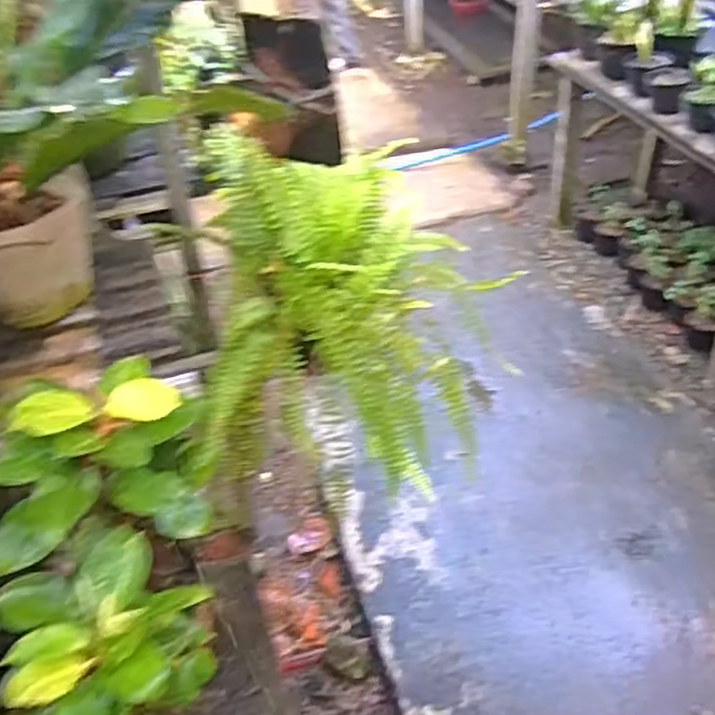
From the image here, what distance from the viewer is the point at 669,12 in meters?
2.432

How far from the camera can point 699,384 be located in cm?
224.5

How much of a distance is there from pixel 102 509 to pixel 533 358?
5.437 feet

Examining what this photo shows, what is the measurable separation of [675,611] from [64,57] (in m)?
1.585

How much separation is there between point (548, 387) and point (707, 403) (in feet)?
1.518

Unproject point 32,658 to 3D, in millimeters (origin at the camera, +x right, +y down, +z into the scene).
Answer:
(-320, 297, 734)

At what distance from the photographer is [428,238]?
1.167 metres

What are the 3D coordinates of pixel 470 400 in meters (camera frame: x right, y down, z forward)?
(0.323, 0.124, 2.136)

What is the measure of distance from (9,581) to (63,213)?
475 mm

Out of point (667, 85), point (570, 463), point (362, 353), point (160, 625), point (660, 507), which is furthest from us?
point (667, 85)

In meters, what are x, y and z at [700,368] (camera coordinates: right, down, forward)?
(1.049, 0.033, 2.274)

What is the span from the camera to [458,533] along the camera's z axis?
1854mm

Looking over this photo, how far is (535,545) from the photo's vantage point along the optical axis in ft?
6.001

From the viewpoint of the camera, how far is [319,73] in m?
0.937

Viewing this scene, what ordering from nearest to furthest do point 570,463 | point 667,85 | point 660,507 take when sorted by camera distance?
point 660,507 < point 570,463 < point 667,85

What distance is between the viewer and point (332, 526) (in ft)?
6.229

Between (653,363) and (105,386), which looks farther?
(653,363)

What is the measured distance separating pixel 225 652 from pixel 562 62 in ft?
7.697

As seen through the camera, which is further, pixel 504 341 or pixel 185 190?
pixel 504 341

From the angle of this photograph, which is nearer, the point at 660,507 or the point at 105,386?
the point at 105,386

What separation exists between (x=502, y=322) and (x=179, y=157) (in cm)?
150.6

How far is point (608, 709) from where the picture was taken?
1.444m

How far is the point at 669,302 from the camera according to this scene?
8.149ft
